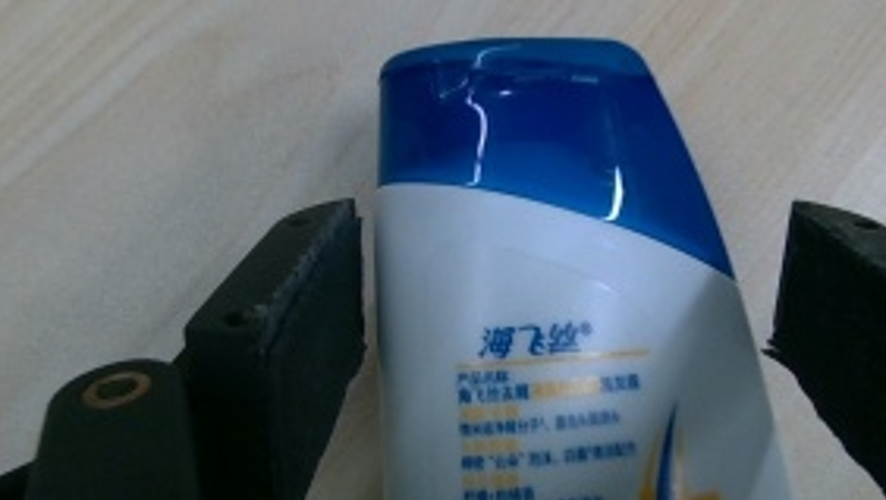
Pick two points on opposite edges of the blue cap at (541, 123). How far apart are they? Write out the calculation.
Real size ≈ 4.7 cm
Edges: (380, 81), (693, 164)
Apparent size = √((693 − 380)² + (164 − 81)²) = 324 px
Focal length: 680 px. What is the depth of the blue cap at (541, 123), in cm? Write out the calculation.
Distance = focal length × real size ÷ apparent size = 680 × 4.7 ÷ 324 = 9.9 cm
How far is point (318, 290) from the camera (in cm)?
7.8
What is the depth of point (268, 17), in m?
0.131
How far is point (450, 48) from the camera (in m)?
0.099
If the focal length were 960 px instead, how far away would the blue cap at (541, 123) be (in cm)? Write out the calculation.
Distance = focal length × real size ÷ apparent size = 960 × 4.7 ÷ 324 = 13.9 cm
